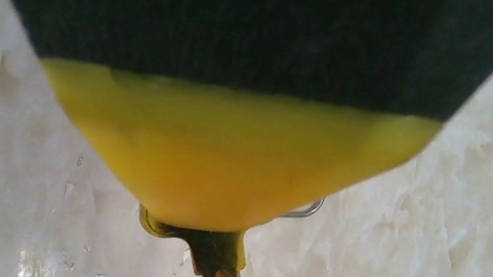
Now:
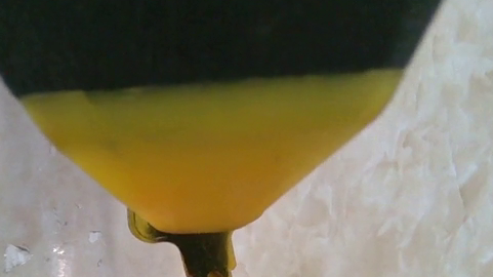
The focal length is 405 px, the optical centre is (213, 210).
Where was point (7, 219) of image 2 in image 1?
[15, 257]
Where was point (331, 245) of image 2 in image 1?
out of view
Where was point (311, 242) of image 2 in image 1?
out of view
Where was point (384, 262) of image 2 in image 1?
out of view
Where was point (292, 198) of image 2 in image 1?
[293, 252]
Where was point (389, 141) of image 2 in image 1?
[389, 203]
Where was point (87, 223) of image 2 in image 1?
[93, 265]
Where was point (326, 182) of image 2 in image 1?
[326, 238]
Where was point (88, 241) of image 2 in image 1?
out of view
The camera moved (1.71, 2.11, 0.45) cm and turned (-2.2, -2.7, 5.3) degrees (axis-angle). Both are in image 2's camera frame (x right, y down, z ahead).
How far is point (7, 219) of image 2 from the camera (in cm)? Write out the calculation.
Same point in image 1: (15, 257)
Lens distortion: small
With the camera's turn undone = (15, 257) rotated by (2.2, 2.7, -5.3) degrees = (43, 257)
Parallax in y = 257 - 219 = 38 px
Pixels from centre = 257 - 210 = 47 px
Depth = (focal length · move down - pixels from centre · move ahead) / parallax = (405 · 2.11 - 47 · 0.45) / 38 = (854.55 - 21.15) / 38 = 833.4 / 38 = 21.9 cm
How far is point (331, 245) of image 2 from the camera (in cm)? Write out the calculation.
Same point in image 1: out of view, so can't triangulate
Depth by eye ≈ 29.6 cm
